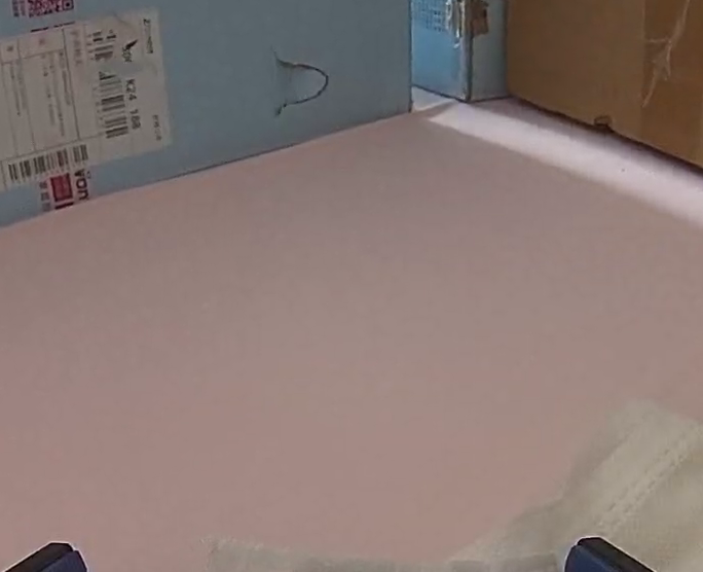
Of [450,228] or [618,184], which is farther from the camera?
[618,184]

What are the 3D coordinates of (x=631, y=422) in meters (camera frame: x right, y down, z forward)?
(0.071, 0.033, 0.183)

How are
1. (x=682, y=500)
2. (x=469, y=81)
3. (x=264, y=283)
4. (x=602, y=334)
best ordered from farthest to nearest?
(x=469, y=81), (x=264, y=283), (x=602, y=334), (x=682, y=500)

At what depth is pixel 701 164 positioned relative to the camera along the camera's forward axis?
394 millimetres

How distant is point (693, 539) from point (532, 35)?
41.0cm

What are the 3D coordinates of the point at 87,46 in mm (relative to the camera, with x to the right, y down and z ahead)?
(-130, -122, 355)

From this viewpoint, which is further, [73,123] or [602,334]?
[73,123]

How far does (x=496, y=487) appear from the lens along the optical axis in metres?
0.191

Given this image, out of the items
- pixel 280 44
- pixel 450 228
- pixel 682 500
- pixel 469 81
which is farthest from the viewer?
pixel 469 81

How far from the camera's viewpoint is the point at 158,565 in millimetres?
170

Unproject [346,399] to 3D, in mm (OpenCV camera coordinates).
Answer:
(-1, 34, 228)

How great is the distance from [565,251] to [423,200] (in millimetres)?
80

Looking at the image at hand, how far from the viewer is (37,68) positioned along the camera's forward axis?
34.3cm

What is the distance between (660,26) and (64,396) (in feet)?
1.169

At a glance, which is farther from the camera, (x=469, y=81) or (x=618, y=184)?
(x=469, y=81)

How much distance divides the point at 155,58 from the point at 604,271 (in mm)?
245

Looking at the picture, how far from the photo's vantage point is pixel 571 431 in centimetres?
21.0

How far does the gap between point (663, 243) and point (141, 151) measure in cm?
26.4

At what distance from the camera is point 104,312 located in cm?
28.0

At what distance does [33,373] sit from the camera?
0.245 metres

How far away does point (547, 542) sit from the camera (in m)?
0.151

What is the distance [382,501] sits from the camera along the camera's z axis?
188 millimetres

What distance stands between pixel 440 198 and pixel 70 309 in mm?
181
